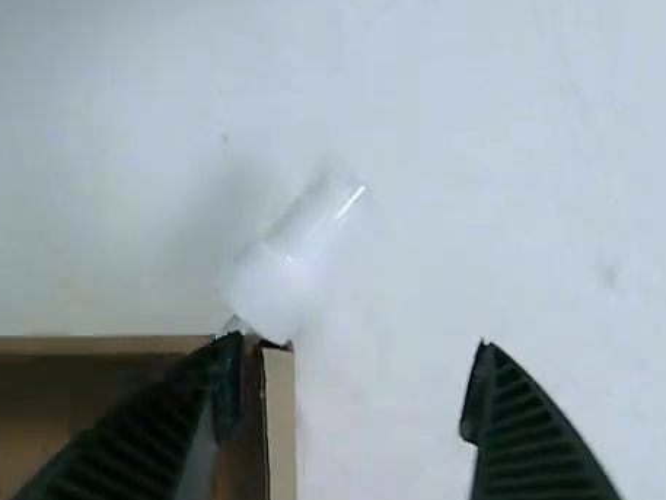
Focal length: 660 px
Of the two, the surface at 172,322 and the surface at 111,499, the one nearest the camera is the surface at 111,499.
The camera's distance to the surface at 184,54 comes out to 253 millimeters.
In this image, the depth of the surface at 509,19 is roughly 241 millimeters.
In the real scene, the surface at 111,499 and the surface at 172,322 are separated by 144 millimeters, point to point.
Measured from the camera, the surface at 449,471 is 207 millimeters away.
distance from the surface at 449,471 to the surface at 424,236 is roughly 77 millimeters
